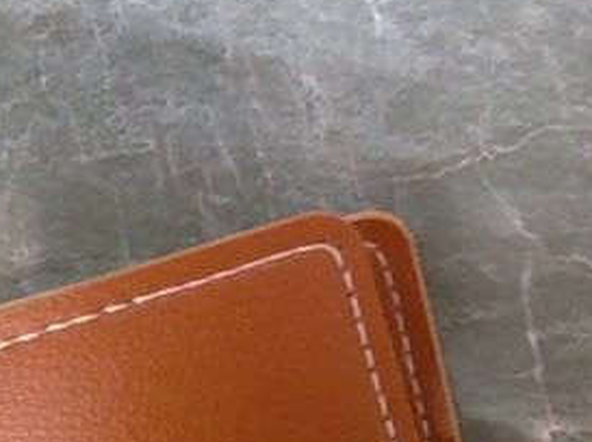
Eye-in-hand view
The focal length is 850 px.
Along the viewing direction, how far away is the surface at (413,146)? Reply in plain English. Depth: 0.103 meters.
Quick one: depth of the surface at (374,37)? Reply in plain English. Approximately 0.103 meters.
Give me the range from the camera to the surface at (85,328). Reply in plain English. 0.089 meters, roughly.
